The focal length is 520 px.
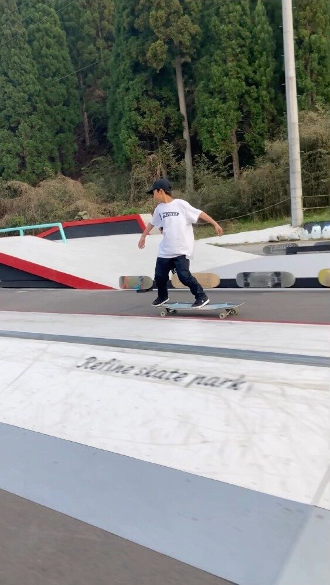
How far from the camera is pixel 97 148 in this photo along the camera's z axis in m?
38.0

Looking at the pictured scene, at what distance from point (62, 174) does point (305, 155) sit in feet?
58.2

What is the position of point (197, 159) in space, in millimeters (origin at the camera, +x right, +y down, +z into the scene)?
(1796, -7296, 28688)

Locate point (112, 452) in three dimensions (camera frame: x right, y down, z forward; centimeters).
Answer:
(-29, 90, 293)

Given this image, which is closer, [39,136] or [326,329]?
[326,329]

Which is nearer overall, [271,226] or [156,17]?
[271,226]

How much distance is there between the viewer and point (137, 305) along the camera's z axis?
24.3 feet

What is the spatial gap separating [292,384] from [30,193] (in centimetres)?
2559

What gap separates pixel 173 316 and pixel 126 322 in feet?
1.89

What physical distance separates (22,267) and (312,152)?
14839 millimetres

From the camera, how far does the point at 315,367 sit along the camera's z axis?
134 inches

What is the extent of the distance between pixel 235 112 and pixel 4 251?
18534 millimetres

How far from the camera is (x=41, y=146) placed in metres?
32.3

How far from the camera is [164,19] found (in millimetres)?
26844

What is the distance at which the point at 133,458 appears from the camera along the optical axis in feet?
9.30

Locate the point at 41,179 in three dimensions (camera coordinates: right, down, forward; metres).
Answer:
(-7.59, -6.92, 32.16)

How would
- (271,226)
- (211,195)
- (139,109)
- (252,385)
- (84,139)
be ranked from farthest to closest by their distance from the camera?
(84,139) > (139,109) > (211,195) > (271,226) > (252,385)

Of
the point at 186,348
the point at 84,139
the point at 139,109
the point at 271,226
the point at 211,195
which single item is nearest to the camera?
the point at 186,348

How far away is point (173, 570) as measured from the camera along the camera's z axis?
2010 millimetres

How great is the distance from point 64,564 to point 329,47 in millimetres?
24948

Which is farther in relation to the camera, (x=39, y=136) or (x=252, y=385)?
(x=39, y=136)

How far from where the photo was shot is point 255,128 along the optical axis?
26.2 meters

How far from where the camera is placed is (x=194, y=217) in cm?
587
